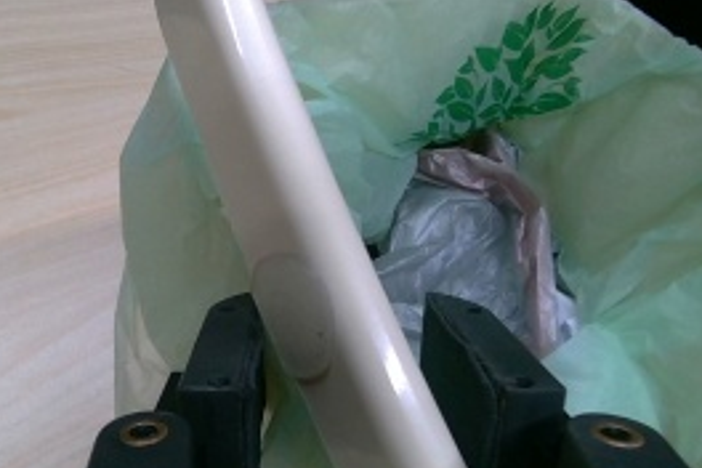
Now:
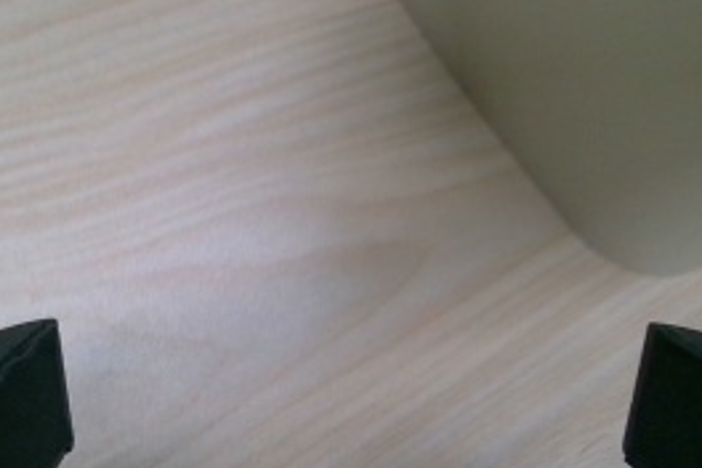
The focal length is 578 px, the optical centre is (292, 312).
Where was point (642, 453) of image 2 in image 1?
on the gripper
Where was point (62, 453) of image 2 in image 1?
on the gripper
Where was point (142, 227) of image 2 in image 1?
out of view
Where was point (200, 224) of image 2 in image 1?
out of view
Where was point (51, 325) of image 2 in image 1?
on the gripper
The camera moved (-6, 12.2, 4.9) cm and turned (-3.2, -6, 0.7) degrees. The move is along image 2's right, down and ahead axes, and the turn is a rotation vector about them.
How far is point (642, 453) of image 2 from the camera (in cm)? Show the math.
In image 1: it moves with the camera, so can't triangulate
Estimated depth ≈ 8.3 cm
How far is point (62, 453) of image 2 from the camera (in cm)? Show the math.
In image 1: it moves with the camera, so can't triangulate
Estimated depth ≈ 8.3 cm
